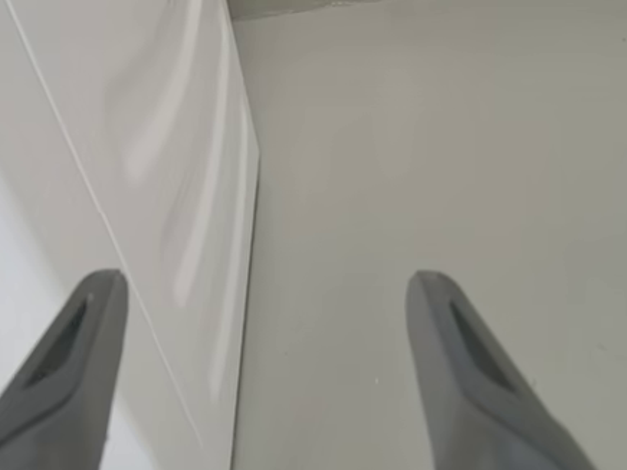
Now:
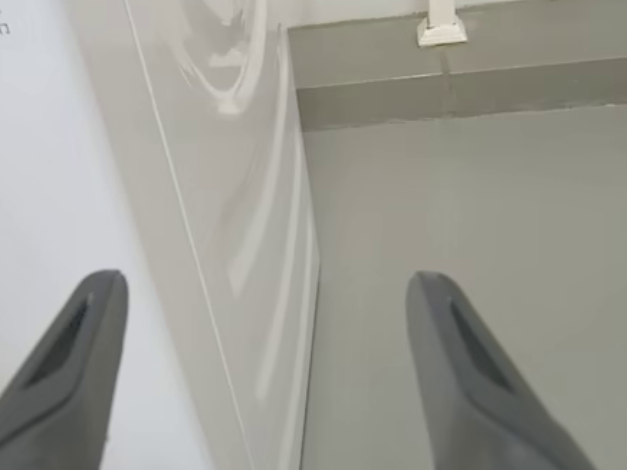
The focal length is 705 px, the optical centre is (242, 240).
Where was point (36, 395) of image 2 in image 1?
on the gripper
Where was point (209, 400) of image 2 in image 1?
hidden
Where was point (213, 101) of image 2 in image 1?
out of view
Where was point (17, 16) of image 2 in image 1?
out of view
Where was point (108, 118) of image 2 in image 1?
out of view
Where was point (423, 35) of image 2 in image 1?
out of view
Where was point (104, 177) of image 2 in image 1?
out of view
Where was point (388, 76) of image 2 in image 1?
out of view
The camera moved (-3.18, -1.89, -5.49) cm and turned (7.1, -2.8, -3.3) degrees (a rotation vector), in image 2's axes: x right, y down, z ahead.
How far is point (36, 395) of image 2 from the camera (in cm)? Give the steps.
Match in image 1: it moves with the camera, so can't triangulate
Depth ~ 8.3 cm
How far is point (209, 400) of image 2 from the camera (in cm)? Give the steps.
Match in image 1: hidden, so can't triangulate
Depth ~ 35.4 cm
